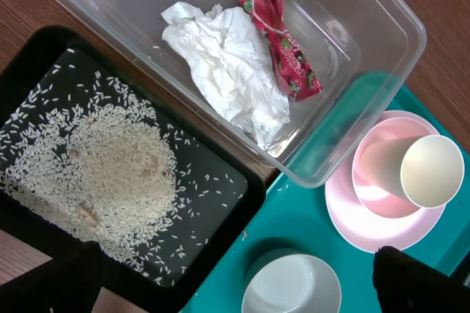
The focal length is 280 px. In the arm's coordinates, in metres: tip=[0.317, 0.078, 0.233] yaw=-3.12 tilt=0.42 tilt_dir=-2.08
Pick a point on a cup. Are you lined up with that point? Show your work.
Cup: at (422, 165)
Spot straight below the gripper: (193, 166)
Gap right in the image ≈ 0.241 m
Gap up in the image ≈ 0.007 m
Image right, in the arm's axes = (cos(yaw), sin(yaw)) = (cos(-3.12), sin(-3.12)) = (-1.000, -0.022)
Image up, in the arm's axes = (-sin(yaw), cos(yaw)) = (0.022, -1.000)
Move = gap right × image right + gap up × image up = 0.241 × (-1.000, -0.022) + 0.007 × (0.022, -1.000) = (-0.241, -0.012) m
Goal = tip + move = (0.317, 0.078) + (-0.241, -0.012) = (0.076, 0.066) m
Distance to move = √((-0.241)² + (-0.012)²) = 0.241 m
Lined up (within 0.02 m)? 0.241 ≥ 0.02, so no
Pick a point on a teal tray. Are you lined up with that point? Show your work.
Teal tray: at (290, 224)
Spot straight below the gripper: (193, 166)
Gap right in the image ≈ 0.121 m
Gap up in the image ≈ -0.077 m
Image right, in the arm's axes = (cos(yaw), sin(yaw)) = (cos(-3.12), sin(-3.12)) = (-1.000, -0.022)
Image up, in the arm's axes = (-sin(yaw), cos(yaw)) = (0.022, -1.000)
Move = gap right × image right + gap up × image up = 0.121 × (-1.000, -0.022) + (-0.077) × (0.022, -1.000) = (-0.123, 0.074) m
Goal = tip + move = (0.317, 0.078) + (-0.123, 0.074) = (0.194, 0.152) m
Distance to move = √((-0.123)² + 0.074²) = 0.144 m
Lined up (within 0.02 m)? 0.144 ≥ 0.02, so no
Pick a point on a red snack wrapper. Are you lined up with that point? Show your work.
Red snack wrapper: at (296, 79)
Spot straight below the gripper: (193, 166)
Gap right in the image ≈ 0.100 m
Gap up in the image ≈ 0.095 m
Image right, in the arm's axes = (cos(yaw), sin(yaw)) = (cos(-3.12), sin(-3.12)) = (-1.000, -0.022)
Image up, in the arm's axes = (-sin(yaw), cos(yaw)) = (0.022, -1.000)
Move = gap right × image right + gap up × image up = 0.100 × (-1.000, -0.022) + 0.095 × (0.022, -1.000) = (-0.098, -0.097) m
Goal = tip + move = (0.317, 0.078) + (-0.098, -0.097) = (0.219, -0.019) m
Distance to move = √((-0.098)² + (-0.097)²) = 0.138 m
Lined up (within 0.02 m)? 0.138 ≥ 0.02, so no
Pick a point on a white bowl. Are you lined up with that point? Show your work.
White bowl: at (294, 286)
Spot straight below the gripper: (193, 166)
Gap right in the image ≈ 0.129 m
Gap up in the image ≈ -0.159 m
Image right, in the arm's axes = (cos(yaw), sin(yaw)) = (cos(-3.12), sin(-3.12)) = (-1.000, -0.022)
Image up, in the arm's axes = (-sin(yaw), cos(yaw)) = (0.022, -1.000)
Move = gap right × image right + gap up × image up = 0.129 × (-1.000, -0.022) + (-0.159) × (0.022, -1.000) = (-0.132, 0.156) m
Goal = tip + move = (0.317, 0.078) + (-0.132, 0.156) = (0.185, 0.234) m
Distance to move = √((-0.132)² + 0.156²) = 0.204 m
Lined up (within 0.02 m)? 0.204 ≥ 0.02, so no
